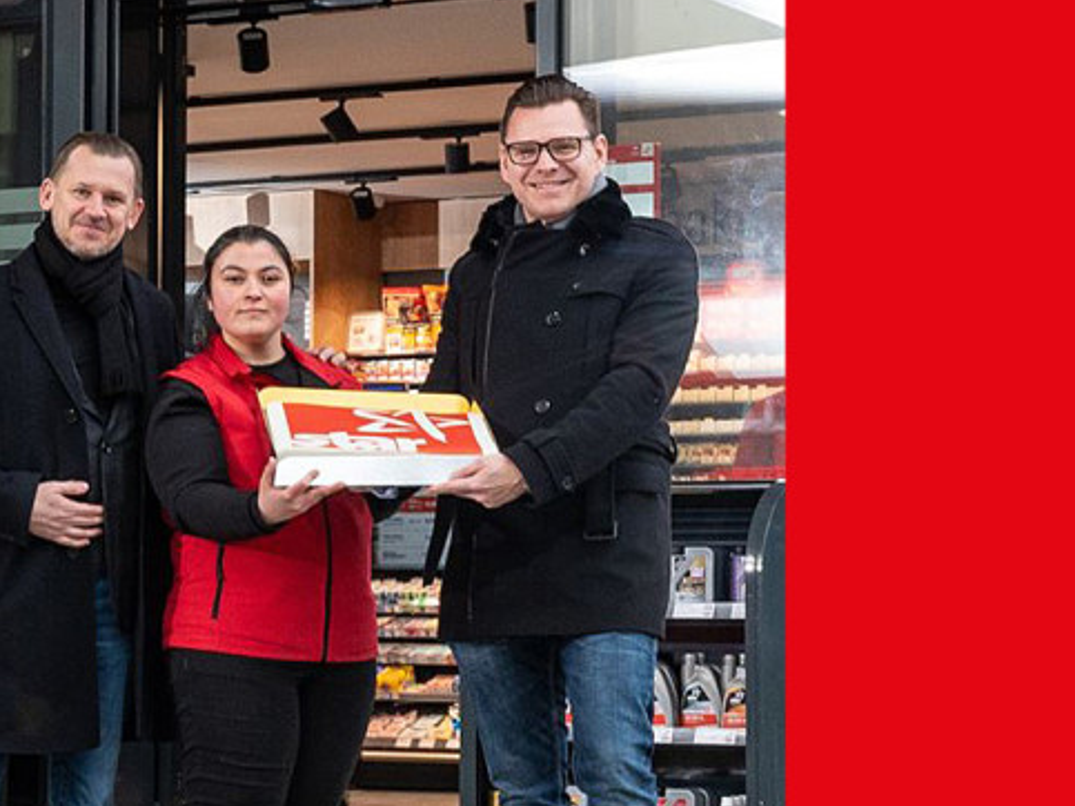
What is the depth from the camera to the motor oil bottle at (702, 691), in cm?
572.3
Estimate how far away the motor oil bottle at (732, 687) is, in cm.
568.8
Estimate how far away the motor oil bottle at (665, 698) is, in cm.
572.9
